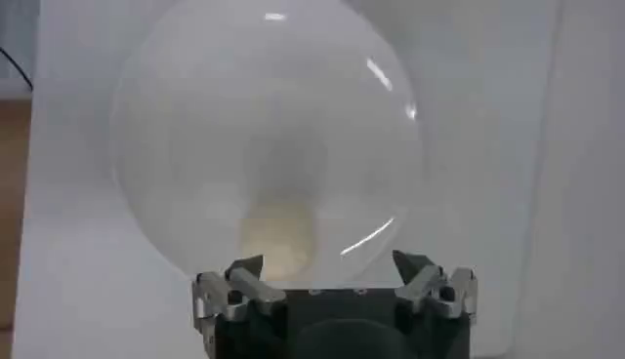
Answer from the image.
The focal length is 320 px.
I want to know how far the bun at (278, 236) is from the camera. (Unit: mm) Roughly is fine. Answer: 341
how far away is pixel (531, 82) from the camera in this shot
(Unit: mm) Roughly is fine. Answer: 425
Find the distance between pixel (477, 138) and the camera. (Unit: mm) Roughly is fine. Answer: 406
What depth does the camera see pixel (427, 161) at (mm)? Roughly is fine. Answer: 390
